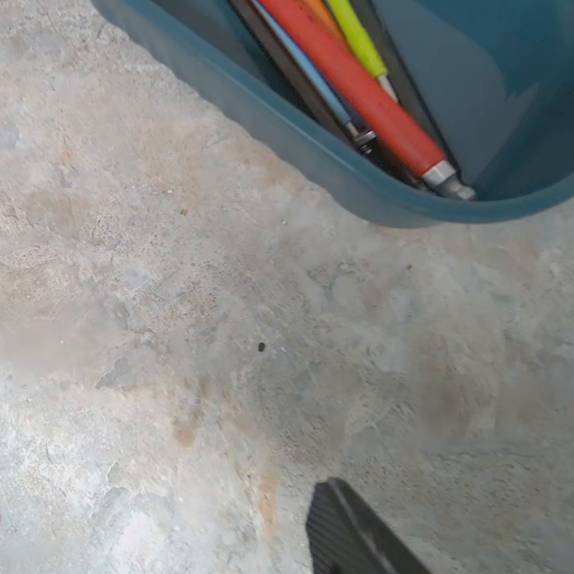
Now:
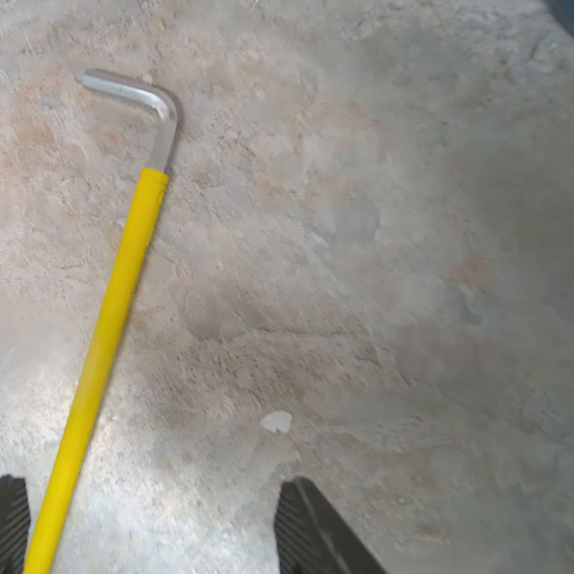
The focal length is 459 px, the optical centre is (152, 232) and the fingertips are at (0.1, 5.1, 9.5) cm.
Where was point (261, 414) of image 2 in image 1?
out of view
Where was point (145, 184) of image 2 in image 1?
out of view
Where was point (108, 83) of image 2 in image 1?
out of view
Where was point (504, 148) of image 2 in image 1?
[84, 87]
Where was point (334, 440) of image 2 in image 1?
out of view
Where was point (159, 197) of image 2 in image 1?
out of view
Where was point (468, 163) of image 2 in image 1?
[65, 98]
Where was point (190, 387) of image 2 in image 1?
out of view
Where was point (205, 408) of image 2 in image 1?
out of view
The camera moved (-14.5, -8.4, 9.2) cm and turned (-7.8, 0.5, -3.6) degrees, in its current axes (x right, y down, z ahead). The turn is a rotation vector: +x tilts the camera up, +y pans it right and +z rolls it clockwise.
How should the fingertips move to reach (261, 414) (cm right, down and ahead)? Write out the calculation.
Match in image 1: out of view, so can't triangulate
Estimated depth ≈ 15.1 cm
Right of the camera ≈ 3.6 cm
Down from the camera ≈ 5.6 cm
Offset = (right, down, depth) − fingertips = (3.6, 5.6, 15.1) − (0.1, 5.1, 9.5) = (3.5, 0.5, 5.6) cm
Between the fingers? no
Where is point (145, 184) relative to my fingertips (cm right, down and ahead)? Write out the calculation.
Match in image 1: out of view, so can't triangulate
Estimated depth ≈ 15.4 cm
Right of the camera = (x − centre x) × depth / focal length = (145 − 152) × 15.4 / 459 = -0.2 cm
Down from the camera = (y − centre y) × depth / focal length = (184 − 232) × 15.4 / 459 = -1.6 cm
Offset = (right, down, depth) − fingertips = (-0.2, -1.6, 15.4) − (0.1, 5.1, 9.5) = (-0.3, -6.7, 5.9) cm
Between the fingers? no
